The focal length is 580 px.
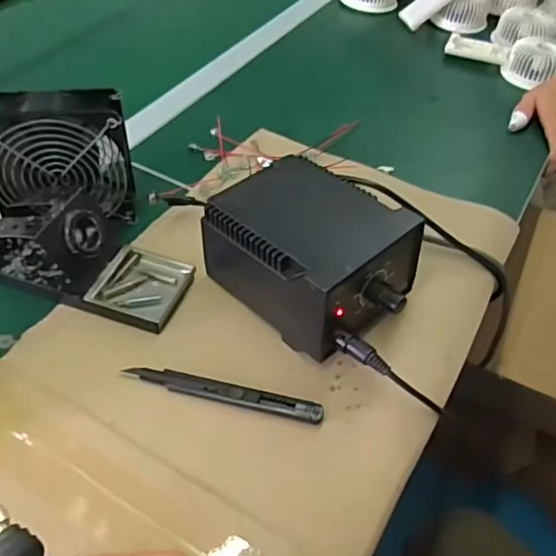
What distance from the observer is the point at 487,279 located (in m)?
0.519

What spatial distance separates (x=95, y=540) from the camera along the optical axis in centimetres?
35.6

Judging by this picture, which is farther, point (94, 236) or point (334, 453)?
point (94, 236)

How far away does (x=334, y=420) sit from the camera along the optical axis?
421 mm

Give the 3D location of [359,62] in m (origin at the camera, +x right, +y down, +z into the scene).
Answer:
(0.113, -0.301, 0.813)

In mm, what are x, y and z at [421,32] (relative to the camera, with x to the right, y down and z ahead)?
(221, -378, 899)

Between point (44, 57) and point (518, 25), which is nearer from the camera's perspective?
point (518, 25)

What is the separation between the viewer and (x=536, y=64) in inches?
30.44

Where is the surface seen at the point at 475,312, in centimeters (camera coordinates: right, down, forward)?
(16.9, 2.9, 49.6)

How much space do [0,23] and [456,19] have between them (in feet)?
2.418

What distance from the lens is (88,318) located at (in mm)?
475

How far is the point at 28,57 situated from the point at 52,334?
2.468 feet

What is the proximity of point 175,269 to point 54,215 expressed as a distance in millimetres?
108

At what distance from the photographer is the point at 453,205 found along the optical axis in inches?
21.71

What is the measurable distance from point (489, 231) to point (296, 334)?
0.233 m

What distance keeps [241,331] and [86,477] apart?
0.156 meters

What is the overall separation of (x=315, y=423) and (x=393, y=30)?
0.697 meters

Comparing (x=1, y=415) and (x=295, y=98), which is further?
(x=295, y=98)

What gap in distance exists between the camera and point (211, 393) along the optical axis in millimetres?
424

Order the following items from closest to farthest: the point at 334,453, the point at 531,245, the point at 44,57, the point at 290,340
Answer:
the point at 334,453, the point at 290,340, the point at 531,245, the point at 44,57

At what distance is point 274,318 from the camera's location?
0.461 meters

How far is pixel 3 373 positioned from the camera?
1.438ft

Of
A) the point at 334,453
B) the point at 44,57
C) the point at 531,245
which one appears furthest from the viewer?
the point at 44,57
